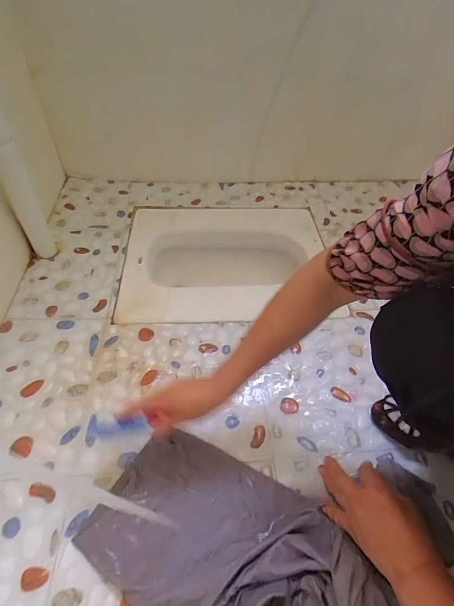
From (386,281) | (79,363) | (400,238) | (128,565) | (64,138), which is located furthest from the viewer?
(64,138)

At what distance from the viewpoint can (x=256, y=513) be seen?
451 millimetres

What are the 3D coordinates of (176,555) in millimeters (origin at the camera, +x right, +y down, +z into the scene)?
(-65, 323, 411)

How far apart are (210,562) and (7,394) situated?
1.364 feet

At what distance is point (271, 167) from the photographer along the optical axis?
0.993 meters

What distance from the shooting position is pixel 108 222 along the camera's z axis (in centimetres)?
87.2

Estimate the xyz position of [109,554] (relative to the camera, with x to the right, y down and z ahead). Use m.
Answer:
(-0.149, 0.320, 0.409)

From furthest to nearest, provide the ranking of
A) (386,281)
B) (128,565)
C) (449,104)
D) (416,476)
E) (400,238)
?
(449,104) > (416,476) > (128,565) > (386,281) > (400,238)

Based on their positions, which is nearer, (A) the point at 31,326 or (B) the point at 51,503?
(B) the point at 51,503

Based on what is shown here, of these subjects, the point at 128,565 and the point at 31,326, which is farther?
the point at 31,326

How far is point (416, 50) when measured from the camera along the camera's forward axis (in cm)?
91.4

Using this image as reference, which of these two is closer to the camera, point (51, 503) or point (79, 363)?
point (51, 503)

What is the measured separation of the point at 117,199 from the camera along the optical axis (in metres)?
0.941

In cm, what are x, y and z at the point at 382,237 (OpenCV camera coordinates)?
(14.7, -6.2, 30.3)

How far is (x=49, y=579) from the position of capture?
0.391 m

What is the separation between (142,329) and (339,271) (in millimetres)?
433

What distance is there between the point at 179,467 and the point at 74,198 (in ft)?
2.555

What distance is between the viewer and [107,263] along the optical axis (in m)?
0.779

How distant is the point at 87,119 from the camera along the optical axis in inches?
33.06

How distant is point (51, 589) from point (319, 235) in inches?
35.30

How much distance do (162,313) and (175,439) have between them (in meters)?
0.274

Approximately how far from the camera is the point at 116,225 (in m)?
0.870

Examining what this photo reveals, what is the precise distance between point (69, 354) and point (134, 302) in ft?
0.559
